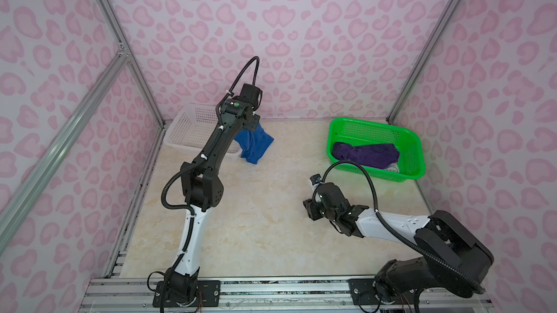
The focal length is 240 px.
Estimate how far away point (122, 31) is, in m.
0.900
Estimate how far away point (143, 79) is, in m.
1.056
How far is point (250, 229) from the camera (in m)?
0.881
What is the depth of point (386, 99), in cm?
117.9
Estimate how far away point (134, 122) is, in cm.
104.4
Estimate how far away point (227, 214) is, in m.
0.922
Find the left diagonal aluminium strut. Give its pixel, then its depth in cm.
(116, 62), 88.1 cm
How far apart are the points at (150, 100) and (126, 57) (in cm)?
24.8
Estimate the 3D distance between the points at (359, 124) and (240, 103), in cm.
63.8
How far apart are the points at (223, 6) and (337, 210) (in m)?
0.787
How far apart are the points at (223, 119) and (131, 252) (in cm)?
59.0
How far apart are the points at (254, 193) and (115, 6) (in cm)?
84.6
